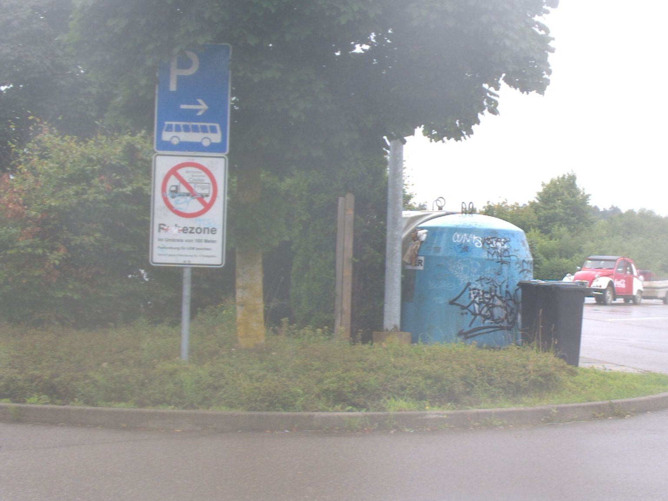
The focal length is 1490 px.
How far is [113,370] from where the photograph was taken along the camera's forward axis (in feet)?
38.3

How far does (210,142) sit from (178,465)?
349cm

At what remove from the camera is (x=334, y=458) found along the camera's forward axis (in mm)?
9673

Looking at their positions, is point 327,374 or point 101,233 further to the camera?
point 101,233

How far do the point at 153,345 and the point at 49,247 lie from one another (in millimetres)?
2865

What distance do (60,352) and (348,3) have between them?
386cm

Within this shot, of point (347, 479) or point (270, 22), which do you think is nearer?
point (347, 479)

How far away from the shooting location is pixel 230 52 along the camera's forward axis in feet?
39.4

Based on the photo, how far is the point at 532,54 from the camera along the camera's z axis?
11427 mm

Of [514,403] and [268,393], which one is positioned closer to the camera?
[268,393]

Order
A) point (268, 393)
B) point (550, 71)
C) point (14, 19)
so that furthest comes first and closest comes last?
point (14, 19) > point (550, 71) > point (268, 393)

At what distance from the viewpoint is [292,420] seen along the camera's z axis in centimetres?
1082

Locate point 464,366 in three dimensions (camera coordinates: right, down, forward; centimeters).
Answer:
(106, 94, 1214)

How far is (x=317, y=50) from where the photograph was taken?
38.7 ft

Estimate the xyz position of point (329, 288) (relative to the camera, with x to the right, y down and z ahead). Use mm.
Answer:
(-55, 422, 16522)

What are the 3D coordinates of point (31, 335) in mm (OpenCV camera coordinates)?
(-3050, 859, 15055)

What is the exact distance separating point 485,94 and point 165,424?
12.5ft

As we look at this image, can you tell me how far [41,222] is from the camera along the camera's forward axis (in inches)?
665

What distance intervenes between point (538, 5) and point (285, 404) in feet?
12.9

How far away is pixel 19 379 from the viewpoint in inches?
450

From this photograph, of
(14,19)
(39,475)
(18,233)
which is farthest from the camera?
(14,19)

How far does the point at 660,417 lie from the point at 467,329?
420 centimetres

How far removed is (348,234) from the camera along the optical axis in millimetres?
16621
